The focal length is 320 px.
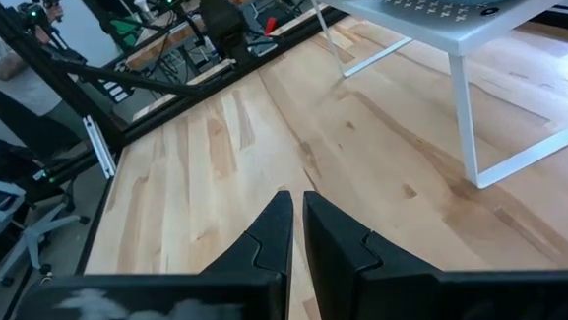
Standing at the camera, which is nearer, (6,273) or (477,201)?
(477,201)

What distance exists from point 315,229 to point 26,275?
2774 mm

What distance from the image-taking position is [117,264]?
17.93 inches

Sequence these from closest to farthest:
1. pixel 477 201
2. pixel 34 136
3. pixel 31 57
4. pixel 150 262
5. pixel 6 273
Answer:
pixel 477 201 < pixel 150 262 < pixel 31 57 < pixel 6 273 < pixel 34 136

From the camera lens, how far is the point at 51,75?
641mm

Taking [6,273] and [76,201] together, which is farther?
[76,201]

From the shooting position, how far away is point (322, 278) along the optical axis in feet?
0.273

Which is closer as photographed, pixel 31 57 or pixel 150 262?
pixel 150 262

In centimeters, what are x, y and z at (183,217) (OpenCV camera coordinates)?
(-14.8, 8.4, 46.8)

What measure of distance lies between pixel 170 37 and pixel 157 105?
961 millimetres

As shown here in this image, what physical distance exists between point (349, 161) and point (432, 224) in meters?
0.131

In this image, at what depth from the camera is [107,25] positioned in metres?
2.116

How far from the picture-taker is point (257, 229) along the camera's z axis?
76 millimetres

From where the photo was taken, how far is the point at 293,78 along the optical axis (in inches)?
24.98

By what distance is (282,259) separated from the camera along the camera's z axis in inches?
2.48

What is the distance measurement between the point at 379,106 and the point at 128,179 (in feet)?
1.624

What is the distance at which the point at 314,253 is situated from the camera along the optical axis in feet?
0.293

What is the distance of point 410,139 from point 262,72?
42.9 centimetres

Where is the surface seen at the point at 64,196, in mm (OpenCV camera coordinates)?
(-1919, 319, 2715)

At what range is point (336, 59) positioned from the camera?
556 mm

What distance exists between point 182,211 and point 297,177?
0.618ft

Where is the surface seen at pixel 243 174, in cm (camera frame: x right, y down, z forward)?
(-6.1, 2.2, 47.9)

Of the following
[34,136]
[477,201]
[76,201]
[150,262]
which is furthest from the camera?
[34,136]
